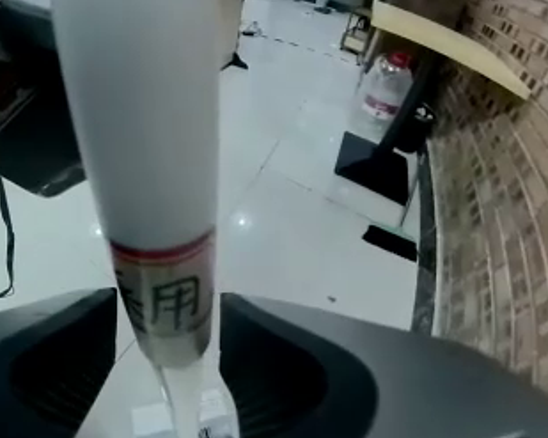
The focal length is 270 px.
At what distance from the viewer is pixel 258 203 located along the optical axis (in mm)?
1099

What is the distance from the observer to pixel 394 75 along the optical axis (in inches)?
52.65

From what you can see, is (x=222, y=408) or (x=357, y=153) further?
(x=357, y=153)

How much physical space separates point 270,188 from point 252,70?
1.207 meters

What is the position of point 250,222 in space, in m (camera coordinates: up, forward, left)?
(-0.014, 1.034, 0.085)

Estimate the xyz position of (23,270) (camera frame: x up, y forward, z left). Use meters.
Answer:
(-0.217, 0.628, 0.777)

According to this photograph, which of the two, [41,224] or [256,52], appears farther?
[256,52]

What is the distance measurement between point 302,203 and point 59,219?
96.7 centimetres

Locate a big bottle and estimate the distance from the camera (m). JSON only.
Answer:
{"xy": [385, 84], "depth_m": 1.367}

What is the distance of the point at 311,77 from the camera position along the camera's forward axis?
198.7cm

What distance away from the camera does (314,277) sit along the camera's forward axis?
986 mm

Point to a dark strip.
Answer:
(426, 261)

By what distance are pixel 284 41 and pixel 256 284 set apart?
2520mm

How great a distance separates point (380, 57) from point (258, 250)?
125.6 cm

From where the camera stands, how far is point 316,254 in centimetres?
104.1

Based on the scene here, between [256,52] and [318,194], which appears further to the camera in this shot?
[256,52]

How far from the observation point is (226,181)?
3.667 feet

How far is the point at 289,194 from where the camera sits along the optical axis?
1.175 meters

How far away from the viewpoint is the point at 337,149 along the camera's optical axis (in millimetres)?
1462
